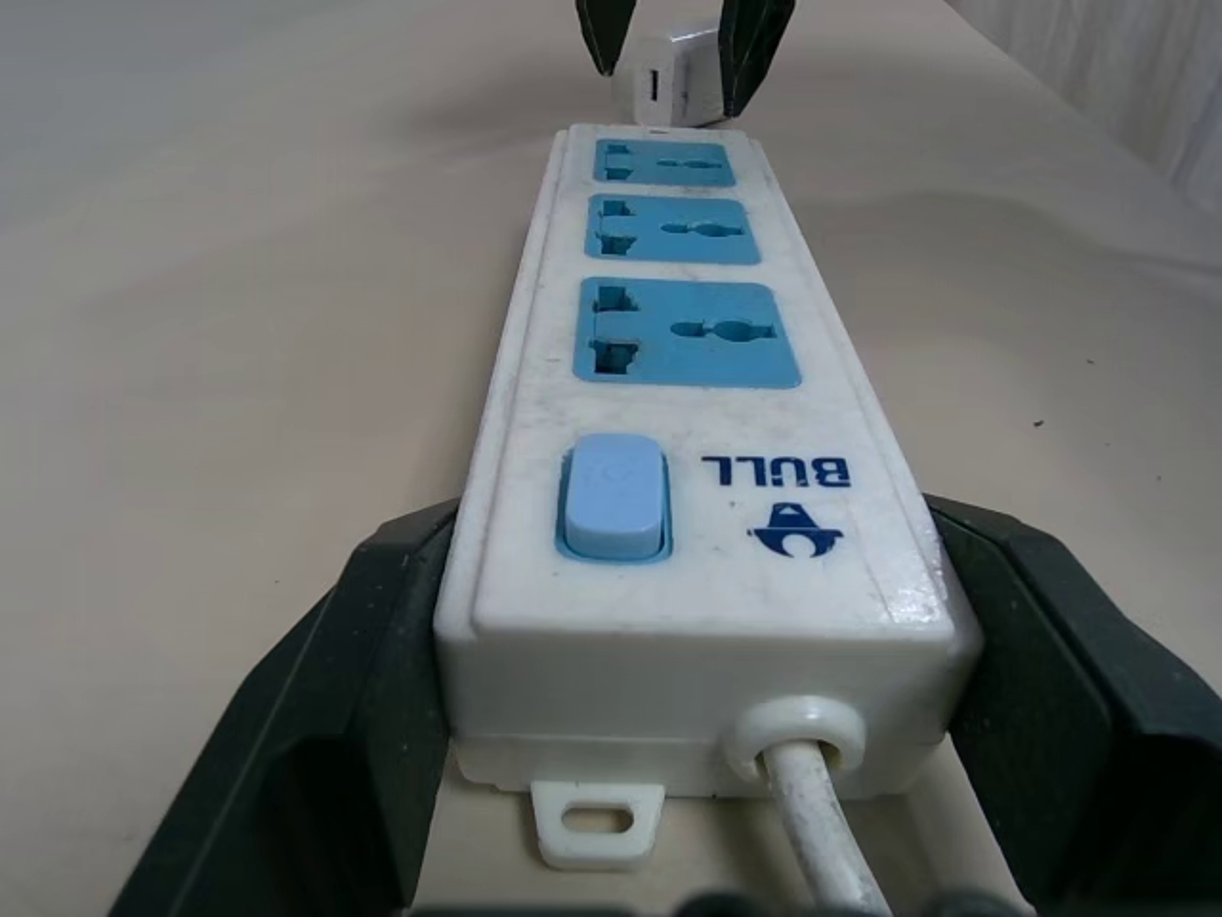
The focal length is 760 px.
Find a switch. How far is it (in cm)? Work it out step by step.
Position in the image: (617, 469)
Edges: (564, 497), (667, 497)
Span in pixels = 667 - 564 = 103 px
Real span ≈ 1.1 cm
Depth = focal length × real span / span in pixels = 760 × 1.1 / 103 = 8.1 cm
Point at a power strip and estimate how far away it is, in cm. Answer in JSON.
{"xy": [697, 574], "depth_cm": 7.9}
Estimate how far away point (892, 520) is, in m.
0.085
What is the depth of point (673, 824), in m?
0.094
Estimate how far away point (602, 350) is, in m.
0.114
